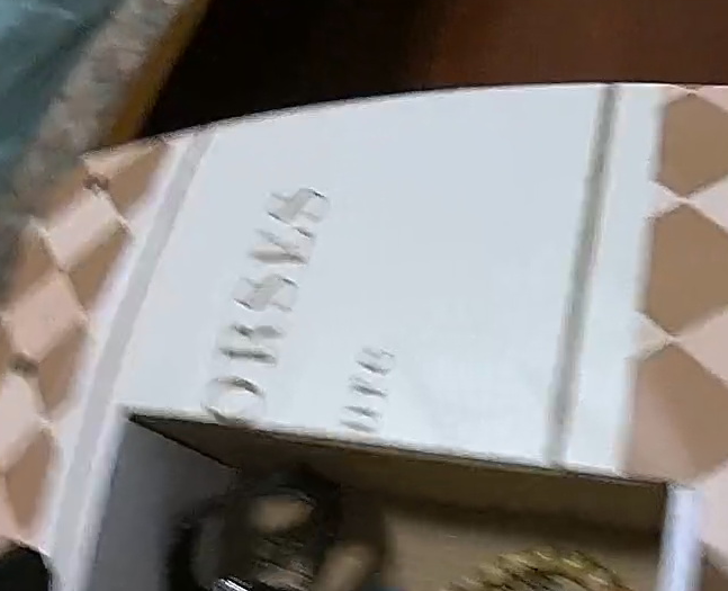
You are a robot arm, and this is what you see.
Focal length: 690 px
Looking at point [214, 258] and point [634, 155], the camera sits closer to point [634, 155].
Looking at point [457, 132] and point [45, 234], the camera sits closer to point [457, 132].
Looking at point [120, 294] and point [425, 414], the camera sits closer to point [425, 414].
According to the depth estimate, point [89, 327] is 36.1 centimeters from the camera.
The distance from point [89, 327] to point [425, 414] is 21.0 centimeters.
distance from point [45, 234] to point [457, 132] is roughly 28.3 centimeters
